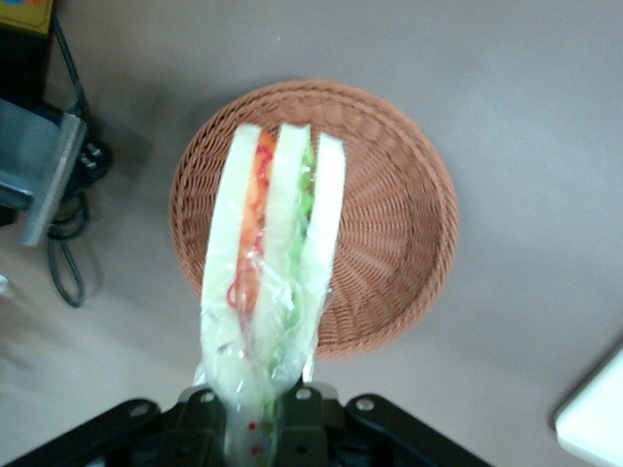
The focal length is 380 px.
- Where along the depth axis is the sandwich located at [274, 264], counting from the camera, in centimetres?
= 13.3
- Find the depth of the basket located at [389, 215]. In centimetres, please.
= 40.7
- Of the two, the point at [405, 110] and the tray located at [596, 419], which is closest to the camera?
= point at [405, 110]
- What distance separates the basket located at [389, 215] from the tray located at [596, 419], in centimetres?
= 37.1
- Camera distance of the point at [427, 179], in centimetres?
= 35.1
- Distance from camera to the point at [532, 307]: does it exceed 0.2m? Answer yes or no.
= Yes
